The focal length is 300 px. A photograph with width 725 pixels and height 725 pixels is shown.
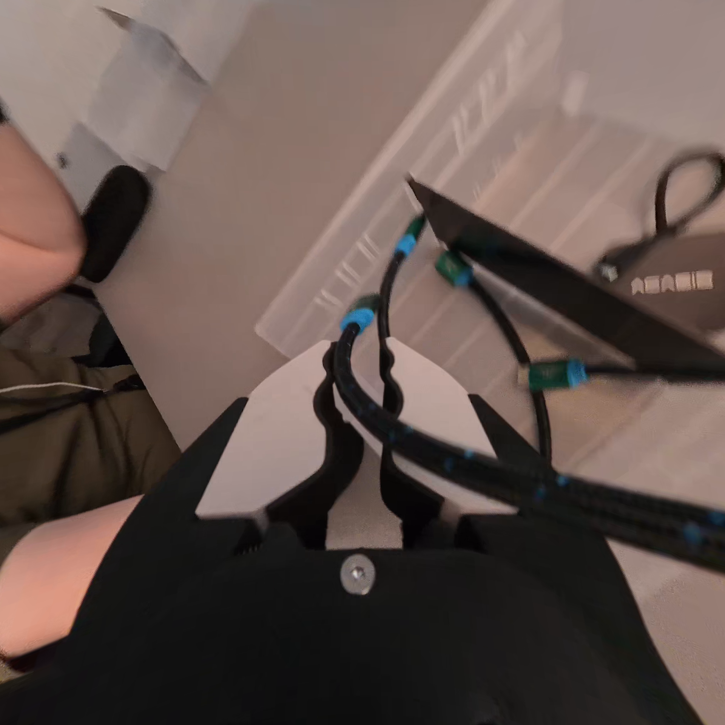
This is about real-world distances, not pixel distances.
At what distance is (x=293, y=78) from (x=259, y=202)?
15.7 cm

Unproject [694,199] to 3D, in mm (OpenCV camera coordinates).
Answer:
(208, -102, 191)

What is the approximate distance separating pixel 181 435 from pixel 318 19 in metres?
0.521

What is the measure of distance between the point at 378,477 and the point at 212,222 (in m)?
0.373

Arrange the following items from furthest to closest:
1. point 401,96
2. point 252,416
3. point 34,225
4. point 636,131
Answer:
point 34,225 > point 401,96 > point 636,131 > point 252,416

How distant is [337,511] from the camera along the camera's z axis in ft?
0.874

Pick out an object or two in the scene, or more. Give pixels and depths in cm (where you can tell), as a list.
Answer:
- clear plastic tray (392, 196)
- blue-collared plug (359, 312): 14.0 cm
- black braided cable (353, 392)

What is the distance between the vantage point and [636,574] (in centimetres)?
18.1

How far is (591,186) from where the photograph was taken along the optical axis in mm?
215

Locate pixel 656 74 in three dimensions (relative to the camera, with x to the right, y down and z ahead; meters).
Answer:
(0.175, -0.171, 0.181)

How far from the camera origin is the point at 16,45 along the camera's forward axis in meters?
0.978

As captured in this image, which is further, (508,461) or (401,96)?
(401,96)

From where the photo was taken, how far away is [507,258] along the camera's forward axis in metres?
0.187

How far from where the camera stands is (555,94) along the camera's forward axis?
225 mm

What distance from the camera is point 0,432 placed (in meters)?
0.344

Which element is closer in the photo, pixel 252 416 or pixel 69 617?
pixel 252 416

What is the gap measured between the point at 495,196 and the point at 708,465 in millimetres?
223

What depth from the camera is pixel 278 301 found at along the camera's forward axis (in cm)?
19.3
